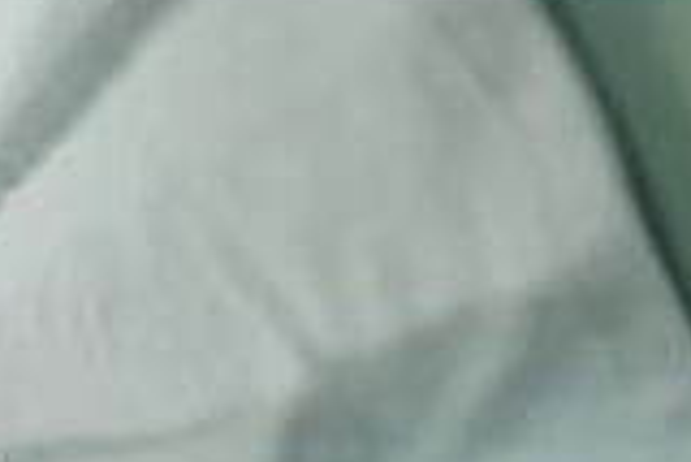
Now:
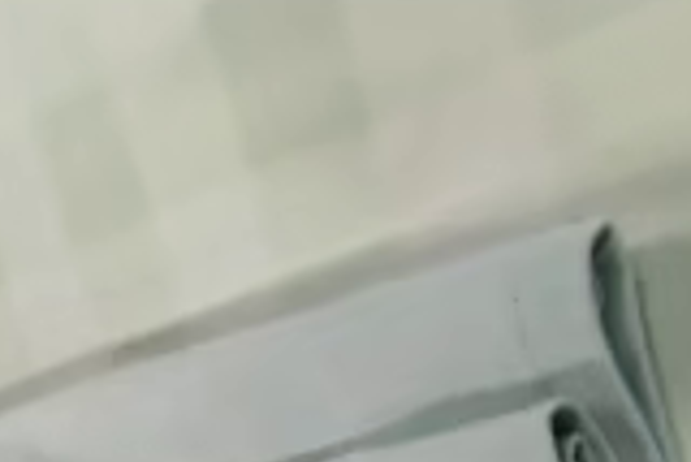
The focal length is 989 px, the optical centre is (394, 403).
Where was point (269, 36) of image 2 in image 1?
out of view
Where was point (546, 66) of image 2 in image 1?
out of view
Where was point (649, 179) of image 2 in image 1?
out of view
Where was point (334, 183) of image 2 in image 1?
out of view
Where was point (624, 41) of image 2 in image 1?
out of view
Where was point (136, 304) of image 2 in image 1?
out of view
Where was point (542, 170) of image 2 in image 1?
out of view
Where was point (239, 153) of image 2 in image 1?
out of view
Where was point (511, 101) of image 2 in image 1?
out of view
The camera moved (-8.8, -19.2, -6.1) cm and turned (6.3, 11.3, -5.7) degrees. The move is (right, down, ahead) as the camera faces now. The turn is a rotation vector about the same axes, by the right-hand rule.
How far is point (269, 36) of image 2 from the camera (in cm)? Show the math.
Match in image 1: out of view, so can't triangulate
Depth ≈ 22.9 cm
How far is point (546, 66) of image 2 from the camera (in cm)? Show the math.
Match in image 1: out of view, so can't triangulate
Depth ≈ 19.0 cm
